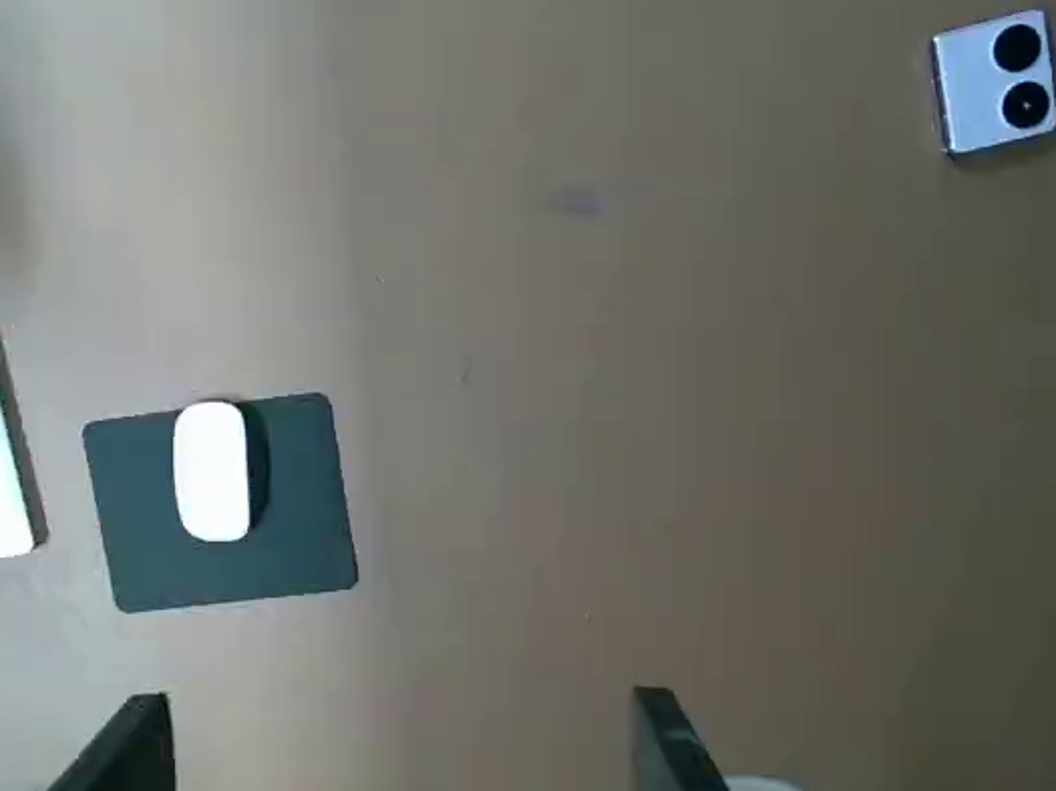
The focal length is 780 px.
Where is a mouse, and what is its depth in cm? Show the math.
Position in the image: (212, 469)
Endpoints: (208, 401), (214, 542)
Span in pixels = sqrt((214 - 208)^2 + (542 - 401)^2) = 141 px
True span: about 11.3 cm
Depth = focal length * true span / span in pixels = 780 * 11.3 / 141 = 62.5 cm
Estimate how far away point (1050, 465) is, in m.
0.592
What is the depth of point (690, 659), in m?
0.629
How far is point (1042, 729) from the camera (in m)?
0.620
